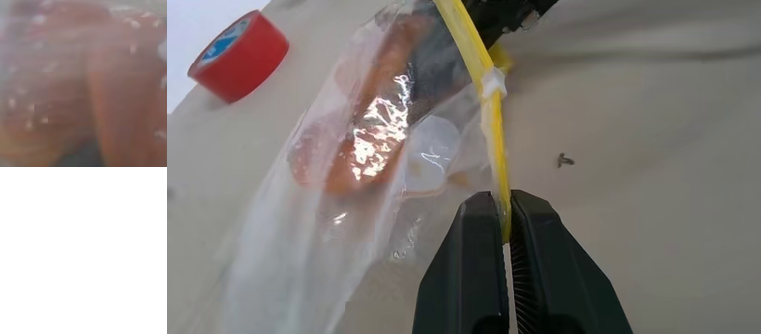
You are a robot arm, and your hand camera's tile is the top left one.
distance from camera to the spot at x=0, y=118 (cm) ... 14.4
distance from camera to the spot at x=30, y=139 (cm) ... 13.7
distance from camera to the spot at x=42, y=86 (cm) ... 15.0
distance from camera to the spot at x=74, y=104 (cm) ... 14.4
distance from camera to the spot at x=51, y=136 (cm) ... 13.7
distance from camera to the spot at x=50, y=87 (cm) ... 15.0
